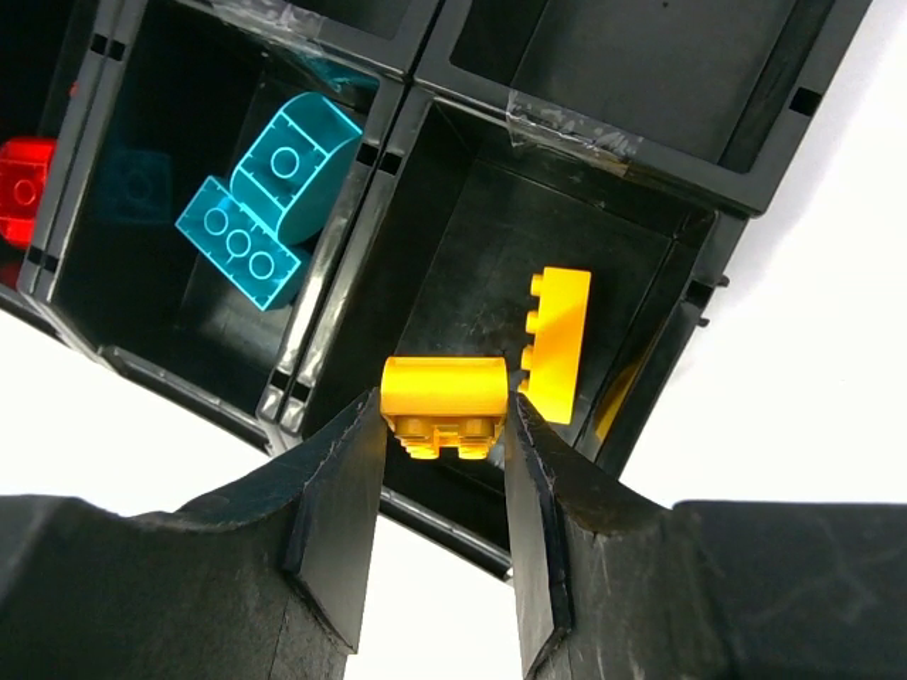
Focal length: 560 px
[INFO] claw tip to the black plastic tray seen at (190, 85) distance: 0.198 metres
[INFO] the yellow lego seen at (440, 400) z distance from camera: 0.138 metres
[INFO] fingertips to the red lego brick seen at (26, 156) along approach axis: 0.175 metres
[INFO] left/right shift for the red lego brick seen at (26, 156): left: 0.227 metres
